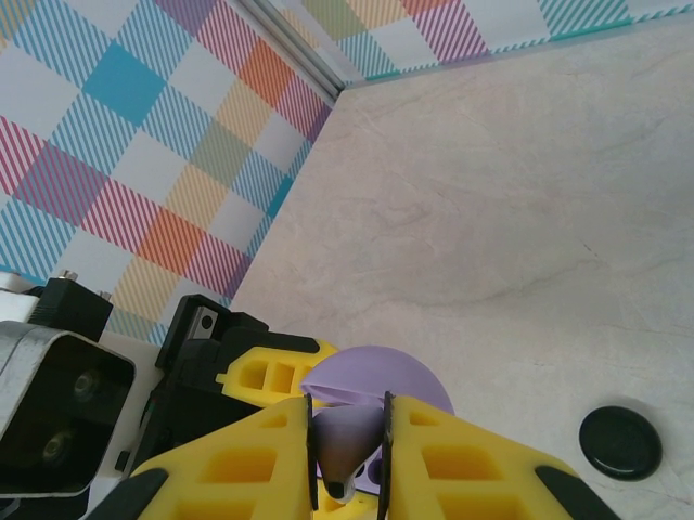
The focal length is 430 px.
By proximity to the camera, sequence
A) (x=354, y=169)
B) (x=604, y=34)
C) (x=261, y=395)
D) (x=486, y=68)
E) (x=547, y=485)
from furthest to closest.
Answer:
1. (x=354, y=169)
2. (x=486, y=68)
3. (x=604, y=34)
4. (x=261, y=395)
5. (x=547, y=485)

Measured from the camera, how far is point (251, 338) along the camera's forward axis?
162 mm

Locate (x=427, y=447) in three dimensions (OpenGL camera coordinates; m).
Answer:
(0.014, -0.030, -0.068)

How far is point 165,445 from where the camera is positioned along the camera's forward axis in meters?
0.15

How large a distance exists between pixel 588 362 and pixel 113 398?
1.131 feet

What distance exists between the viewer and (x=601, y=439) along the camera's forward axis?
0.30 meters

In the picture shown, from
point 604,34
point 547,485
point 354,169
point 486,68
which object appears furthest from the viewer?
point 354,169

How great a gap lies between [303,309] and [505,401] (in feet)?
1.01

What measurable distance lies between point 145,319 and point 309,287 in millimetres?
296

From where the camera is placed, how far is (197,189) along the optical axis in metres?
0.72

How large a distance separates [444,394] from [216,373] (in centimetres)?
8.4

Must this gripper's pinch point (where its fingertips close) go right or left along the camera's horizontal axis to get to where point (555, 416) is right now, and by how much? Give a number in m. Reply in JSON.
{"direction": "right", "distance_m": 0.171}

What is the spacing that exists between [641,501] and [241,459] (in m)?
0.33

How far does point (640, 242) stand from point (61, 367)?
1.348 feet

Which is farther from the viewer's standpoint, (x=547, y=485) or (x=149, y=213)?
(x=149, y=213)

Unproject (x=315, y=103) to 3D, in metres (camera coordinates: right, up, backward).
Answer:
(-0.054, 0.317, -0.853)

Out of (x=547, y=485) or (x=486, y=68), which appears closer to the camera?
(x=547, y=485)

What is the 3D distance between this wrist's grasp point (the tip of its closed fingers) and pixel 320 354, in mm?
60

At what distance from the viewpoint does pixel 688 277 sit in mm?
324

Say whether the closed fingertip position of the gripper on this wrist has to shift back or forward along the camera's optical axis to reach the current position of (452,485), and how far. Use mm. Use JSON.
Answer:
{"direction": "back", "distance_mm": 36}

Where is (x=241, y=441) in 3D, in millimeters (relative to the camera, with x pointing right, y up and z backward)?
(-17, -30, -71)

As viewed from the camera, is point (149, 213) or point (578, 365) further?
point (149, 213)

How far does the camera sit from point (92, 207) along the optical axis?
24.58 inches

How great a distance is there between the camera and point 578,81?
47.0cm

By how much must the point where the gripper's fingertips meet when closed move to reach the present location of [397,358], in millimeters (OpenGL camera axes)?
(15, 7, -32)

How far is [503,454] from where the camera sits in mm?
65

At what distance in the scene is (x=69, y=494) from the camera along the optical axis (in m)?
0.12
